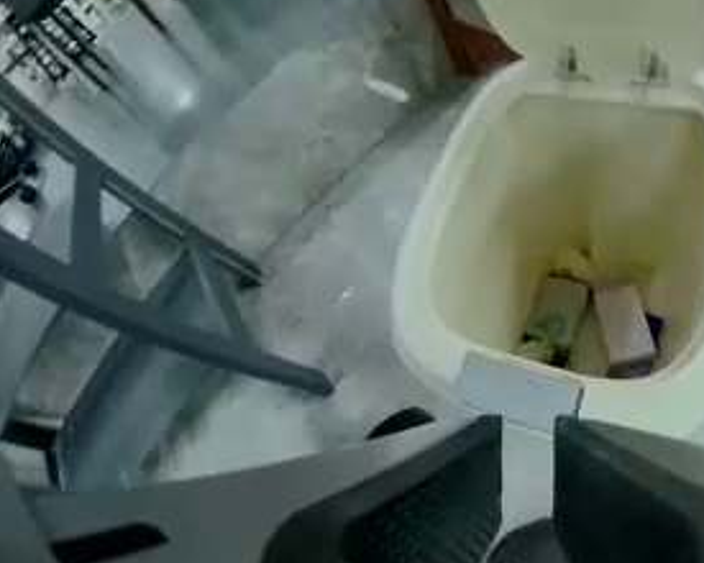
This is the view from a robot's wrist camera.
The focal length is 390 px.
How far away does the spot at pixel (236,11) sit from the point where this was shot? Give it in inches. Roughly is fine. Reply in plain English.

The camera is 44 inches from the spot at pixel (236,11).

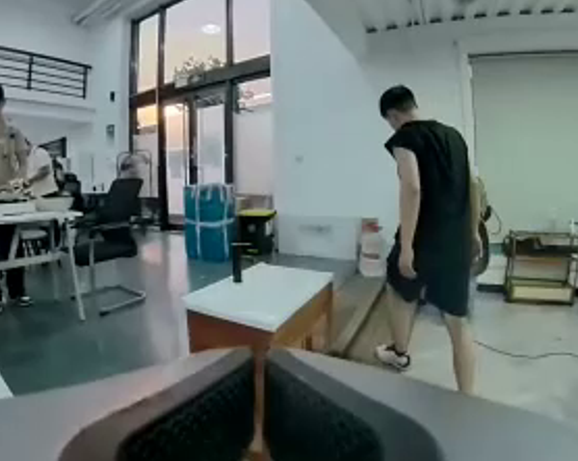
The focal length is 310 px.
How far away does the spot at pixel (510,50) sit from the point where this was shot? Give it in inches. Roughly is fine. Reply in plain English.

The camera is 100 inches from the spot at pixel (510,50).

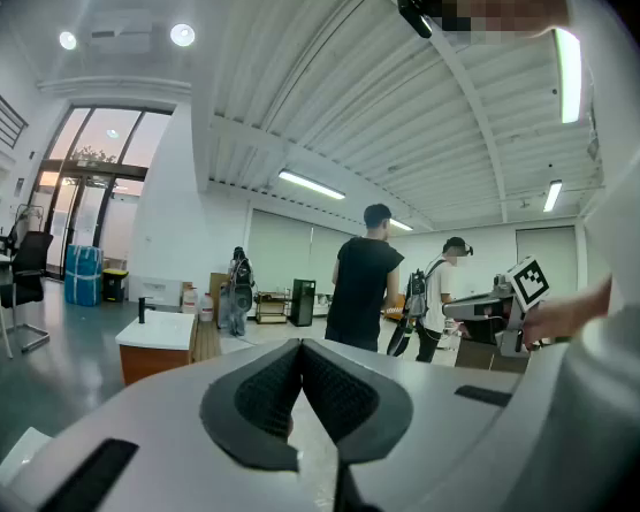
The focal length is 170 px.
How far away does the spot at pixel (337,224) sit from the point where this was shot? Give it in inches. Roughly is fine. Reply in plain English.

The camera is 195 inches from the spot at pixel (337,224).

